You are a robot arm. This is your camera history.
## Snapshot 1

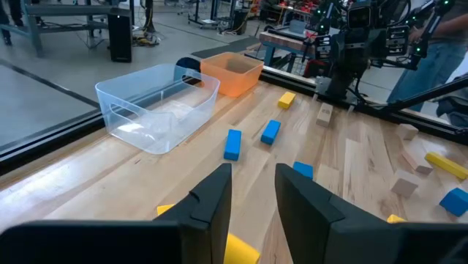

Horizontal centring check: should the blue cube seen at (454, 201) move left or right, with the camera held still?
Left

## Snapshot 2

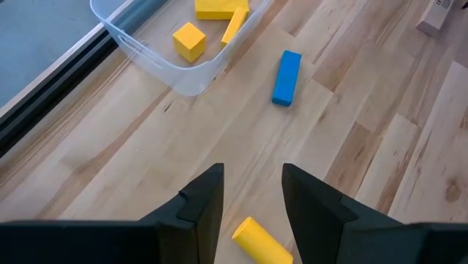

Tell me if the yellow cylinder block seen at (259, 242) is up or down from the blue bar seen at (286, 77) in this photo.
Down

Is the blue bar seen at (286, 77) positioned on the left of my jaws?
No

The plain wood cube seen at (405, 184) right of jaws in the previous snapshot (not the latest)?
Yes

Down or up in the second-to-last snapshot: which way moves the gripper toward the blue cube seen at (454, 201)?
Down

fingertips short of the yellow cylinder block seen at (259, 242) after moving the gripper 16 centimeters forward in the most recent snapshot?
No

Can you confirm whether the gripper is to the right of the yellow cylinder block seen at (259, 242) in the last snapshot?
No

